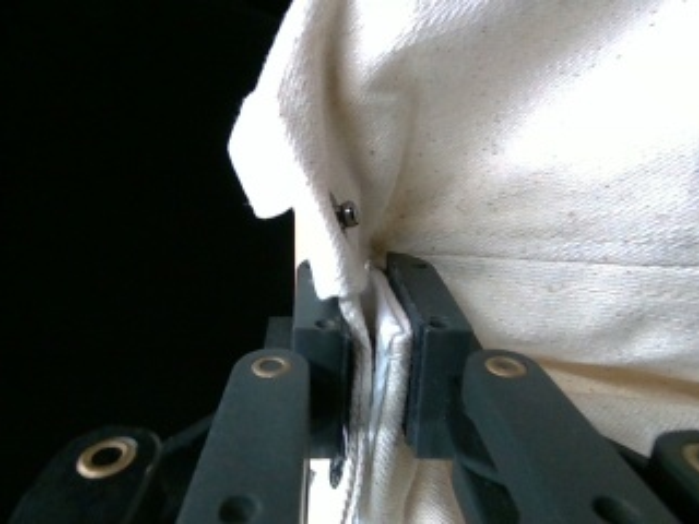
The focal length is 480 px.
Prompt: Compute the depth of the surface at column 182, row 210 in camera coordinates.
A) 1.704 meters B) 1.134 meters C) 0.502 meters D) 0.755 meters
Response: B

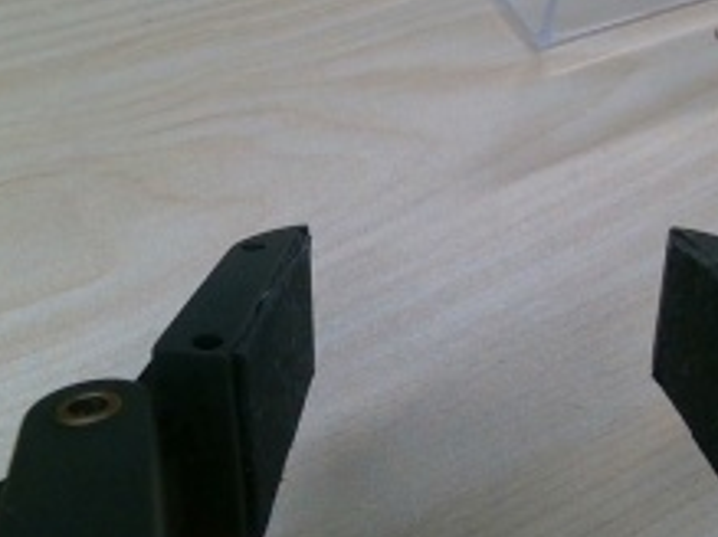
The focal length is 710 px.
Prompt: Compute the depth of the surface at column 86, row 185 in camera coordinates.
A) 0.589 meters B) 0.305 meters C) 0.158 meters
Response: C

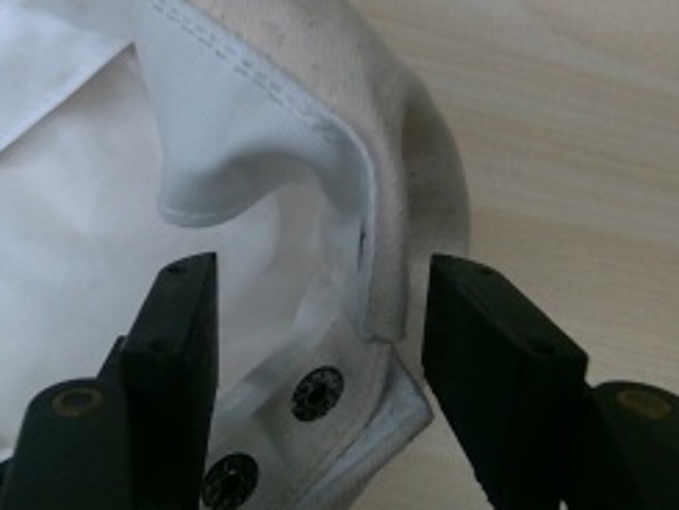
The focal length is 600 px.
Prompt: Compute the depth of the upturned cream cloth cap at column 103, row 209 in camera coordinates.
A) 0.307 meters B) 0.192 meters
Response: B

